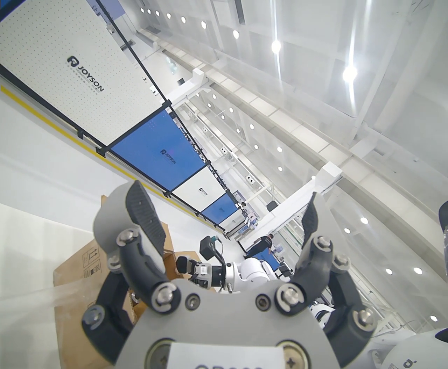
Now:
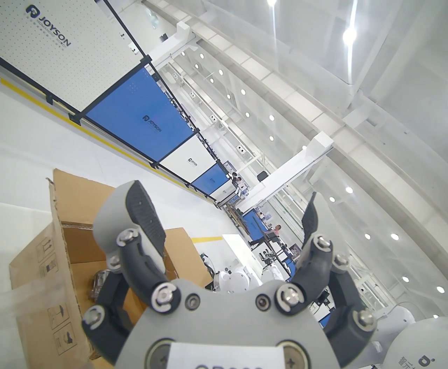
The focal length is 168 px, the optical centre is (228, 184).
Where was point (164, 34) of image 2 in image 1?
[181, 79]
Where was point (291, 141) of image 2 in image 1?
[300, 171]
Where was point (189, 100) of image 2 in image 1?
[202, 134]
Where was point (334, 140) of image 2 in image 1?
[343, 170]
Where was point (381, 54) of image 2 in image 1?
[382, 88]
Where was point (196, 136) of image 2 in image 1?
[207, 167]
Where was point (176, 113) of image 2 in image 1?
[189, 146]
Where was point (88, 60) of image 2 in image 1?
[118, 103]
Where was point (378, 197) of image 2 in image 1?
[395, 228]
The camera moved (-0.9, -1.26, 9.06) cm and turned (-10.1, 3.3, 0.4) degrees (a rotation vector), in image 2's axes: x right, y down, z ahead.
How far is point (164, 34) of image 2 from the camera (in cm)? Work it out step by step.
Match in image 1: (181, 79)
Lens distortion: too large to triangulate
Depth ≈ 1019.9 cm
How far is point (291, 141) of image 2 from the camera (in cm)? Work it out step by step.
Match in image 1: (300, 171)
Lens distortion: small
Corrected for the turn = (300, 171) rotated by (10.1, -3.3, -0.4) degrees = (291, 141)
Shift in x = 291 - 291 = 0 px, too small to triangulate
Depth ≈ 935.2 cm
